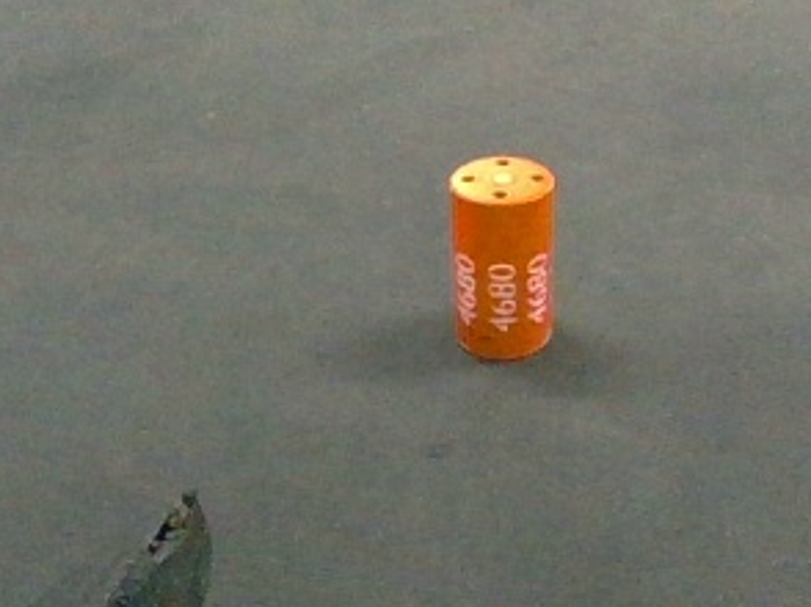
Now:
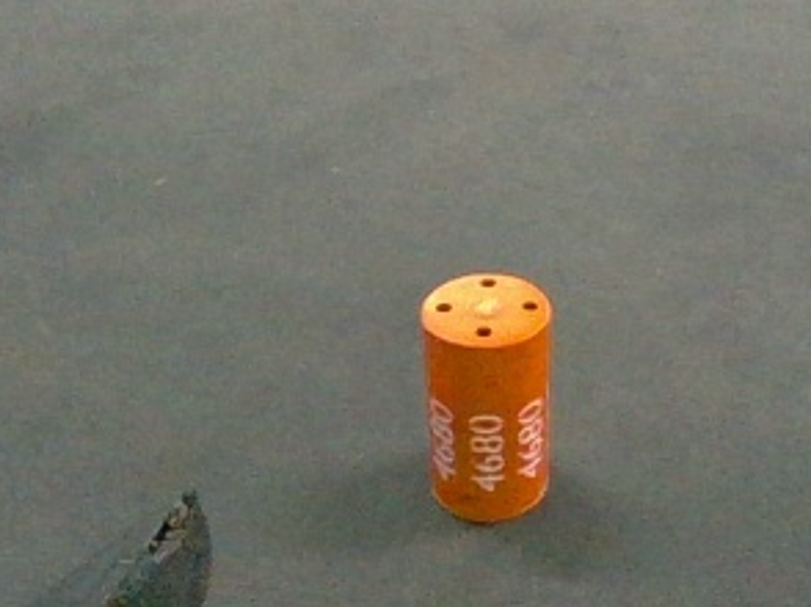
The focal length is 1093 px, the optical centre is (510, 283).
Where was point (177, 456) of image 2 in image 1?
[245, 314]
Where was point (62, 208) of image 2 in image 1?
[127, 135]
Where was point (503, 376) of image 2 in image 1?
[516, 231]
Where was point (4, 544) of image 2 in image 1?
[109, 374]
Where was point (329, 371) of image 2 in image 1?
[367, 255]
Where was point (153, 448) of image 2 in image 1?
[224, 309]
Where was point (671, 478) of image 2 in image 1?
[654, 330]
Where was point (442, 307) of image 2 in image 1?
[466, 179]
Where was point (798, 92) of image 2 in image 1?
[775, 47]
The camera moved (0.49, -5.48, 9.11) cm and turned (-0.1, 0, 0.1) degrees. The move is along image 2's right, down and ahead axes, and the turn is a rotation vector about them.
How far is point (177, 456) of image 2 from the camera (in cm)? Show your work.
Same point in image 1: (245, 314)
Lens distortion: small
Without the rotation = (245, 314) rotated by (0.1, 0, -0.1) degrees = (245, 313)
Shift in y = 313 - 456 = -143 px
Pixels from centre = 313 - 283 = 30 px
Depth = (focal length × move down - pixels from centre × move ahead) / shift = (1093 × (-5.48) - 30 × 9.11) / (-143) = (-5989.64 - 273.3) / (-143) = -6262.94 / (-143) = 43.8 cm
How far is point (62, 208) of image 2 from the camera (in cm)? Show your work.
Same point in image 1: (127, 135)
Lens distortion: small
Without the rotation = (127, 135) rotated by (0.1, 0, -0.1) degrees = (127, 134)
Shift in y = 134 - 208 = -74 px
Pixels from centre = 134 - 283 = -149 px
Depth = (focal length × move down - pixels from centre × move ahead) / shift = (1093 × (-5.48) - (-149) × 9.11) / (-74) = (-5989.64 - (-1357.39)) / (-74) = -4632.25 / (-74) = 62.6 cm
